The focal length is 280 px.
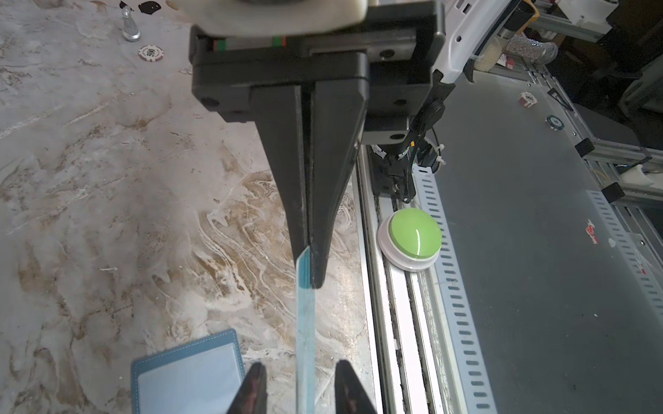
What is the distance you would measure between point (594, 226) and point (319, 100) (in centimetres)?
65.8

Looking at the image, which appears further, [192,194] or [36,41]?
[36,41]

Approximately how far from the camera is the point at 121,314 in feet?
0.908

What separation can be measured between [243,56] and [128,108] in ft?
1.348

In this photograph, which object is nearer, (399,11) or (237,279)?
(399,11)

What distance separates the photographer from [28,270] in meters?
0.269

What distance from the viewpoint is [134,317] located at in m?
0.279

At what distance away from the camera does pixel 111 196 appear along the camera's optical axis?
334mm

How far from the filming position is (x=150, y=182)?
359mm

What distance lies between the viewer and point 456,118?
0.622 meters

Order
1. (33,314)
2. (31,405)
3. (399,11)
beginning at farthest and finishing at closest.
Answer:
(33,314) > (31,405) > (399,11)

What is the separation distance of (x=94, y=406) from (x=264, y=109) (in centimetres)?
31.0

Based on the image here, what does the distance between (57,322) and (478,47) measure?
0.547m

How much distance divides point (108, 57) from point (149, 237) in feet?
1.092

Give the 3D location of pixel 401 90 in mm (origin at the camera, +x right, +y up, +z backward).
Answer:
(30, 48, -132)

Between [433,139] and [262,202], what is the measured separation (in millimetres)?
355

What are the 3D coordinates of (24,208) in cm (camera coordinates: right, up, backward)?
(-36.3, -0.1, -29.6)

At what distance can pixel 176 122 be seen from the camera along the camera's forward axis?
419 millimetres

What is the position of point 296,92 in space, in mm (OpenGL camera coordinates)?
(-14, 42, -111)

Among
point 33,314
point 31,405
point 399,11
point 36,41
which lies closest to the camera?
point 399,11

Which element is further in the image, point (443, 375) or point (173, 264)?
point (443, 375)

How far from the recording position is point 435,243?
0.404m

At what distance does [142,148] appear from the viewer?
0.380 metres
